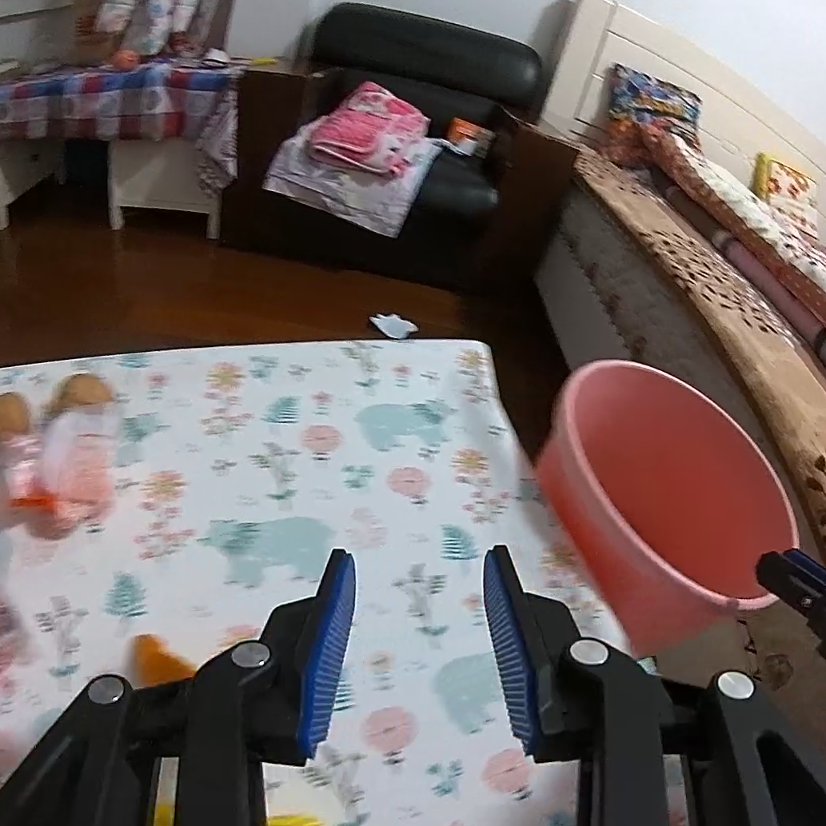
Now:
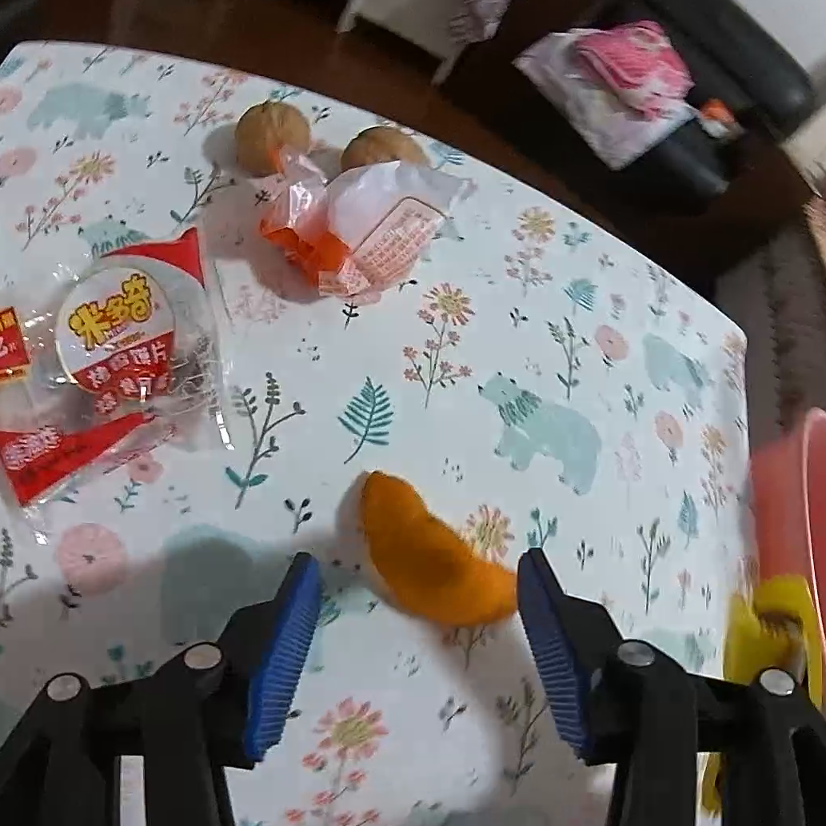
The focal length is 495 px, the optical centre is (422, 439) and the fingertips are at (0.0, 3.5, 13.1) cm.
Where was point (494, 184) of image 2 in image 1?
[178, 365]
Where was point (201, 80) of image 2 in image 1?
out of view
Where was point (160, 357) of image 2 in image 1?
out of view
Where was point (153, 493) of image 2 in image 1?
[17, 699]
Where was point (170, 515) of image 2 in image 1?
[30, 709]
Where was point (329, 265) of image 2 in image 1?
[54, 510]
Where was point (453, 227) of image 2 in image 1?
[155, 420]
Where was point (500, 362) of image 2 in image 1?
[214, 512]
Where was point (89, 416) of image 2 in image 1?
out of view
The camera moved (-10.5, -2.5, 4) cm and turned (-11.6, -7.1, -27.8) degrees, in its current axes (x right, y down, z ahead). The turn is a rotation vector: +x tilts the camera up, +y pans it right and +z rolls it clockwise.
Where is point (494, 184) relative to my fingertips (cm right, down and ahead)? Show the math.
Match in image 1: (178, 365)
Lens distortion: too large to triangulate
Depth: about 23.8 cm
Right of the camera: about 3.8 cm
Down from the camera: about -13.7 cm
From the fingertips = (right, down, depth) - fingertips = (3.8, -13.7, 23.8) - (0.0, 3.5, 13.1) = (3.8, -17.2, 10.7) cm
Between the fingers? no
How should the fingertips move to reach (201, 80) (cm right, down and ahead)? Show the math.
Match in image 1: out of view, so can't triangulate
Depth: about 18.1 cm
Right of the camera: about -11.1 cm
Down from the camera: about -18.1 cm
From the fingertips = (right, down, depth) - fingertips = (-11.1, -18.1, 18.1) - (0.0, 3.5, 13.1) = (-11.1, -21.6, 5.0) cm
Between the fingers? no
